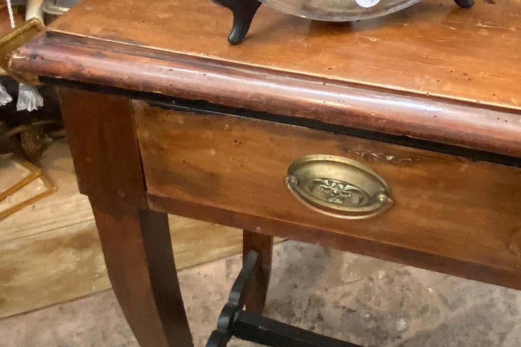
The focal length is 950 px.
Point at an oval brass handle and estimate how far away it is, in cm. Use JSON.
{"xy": [339, 187], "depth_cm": 70.8}
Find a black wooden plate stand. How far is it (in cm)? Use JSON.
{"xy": [250, 3], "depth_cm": 71.5}
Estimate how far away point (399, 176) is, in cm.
69.2
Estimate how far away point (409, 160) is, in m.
0.685
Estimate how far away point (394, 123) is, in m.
0.654
